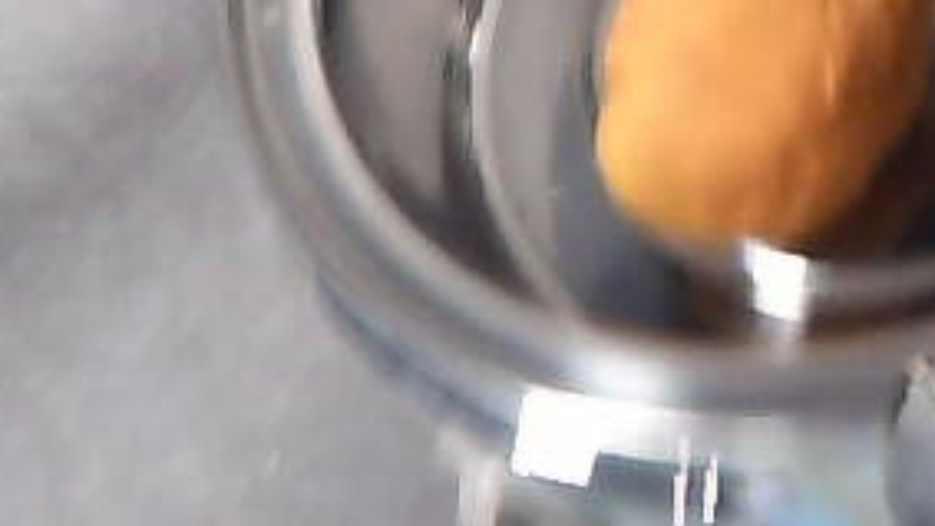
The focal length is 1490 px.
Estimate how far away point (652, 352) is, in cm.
25.2
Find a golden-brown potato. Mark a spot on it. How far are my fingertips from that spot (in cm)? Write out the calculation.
Where the fingertips would meet: at (371, 415), depth ~ 13.4 cm
Golden-brown potato: at (768, 41), depth ~ 29.7 cm
Ahead = object depth - fingertip depth = 29.7 - 13.4 = 16.3 cm
Right of the fingertips ~ 7.9 cm
Down from the fingertips ~ -4.3 cm
Straight-line distance = sqrt(ahead**2 + right**2 + down**2) = sqrt(16.3**2 + 7.9**2 + (-4.3)**2) = 18.6 cm
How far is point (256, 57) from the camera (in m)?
0.32
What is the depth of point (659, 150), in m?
0.30
